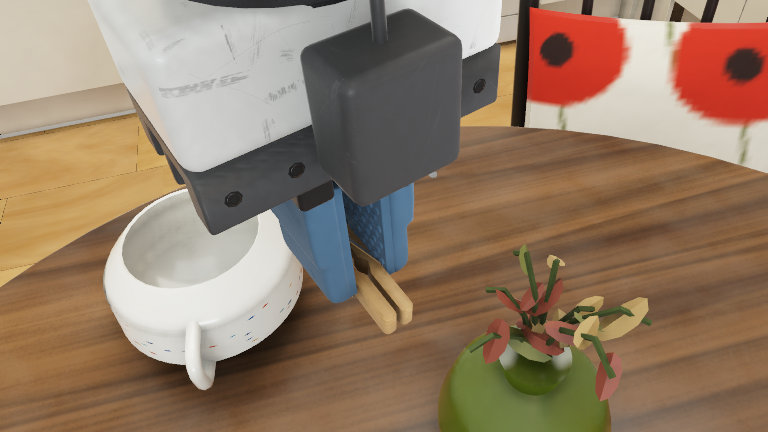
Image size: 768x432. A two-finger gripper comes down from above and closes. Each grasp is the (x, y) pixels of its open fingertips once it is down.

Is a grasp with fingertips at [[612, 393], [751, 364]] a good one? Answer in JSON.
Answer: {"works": false, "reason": "finger_hits_object"}

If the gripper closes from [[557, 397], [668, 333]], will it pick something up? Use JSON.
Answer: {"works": true}

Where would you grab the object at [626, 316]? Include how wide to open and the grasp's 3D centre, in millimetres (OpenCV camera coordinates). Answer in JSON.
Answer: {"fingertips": [[528, 388], [665, 307]], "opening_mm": 87, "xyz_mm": [105, 63, 293]}

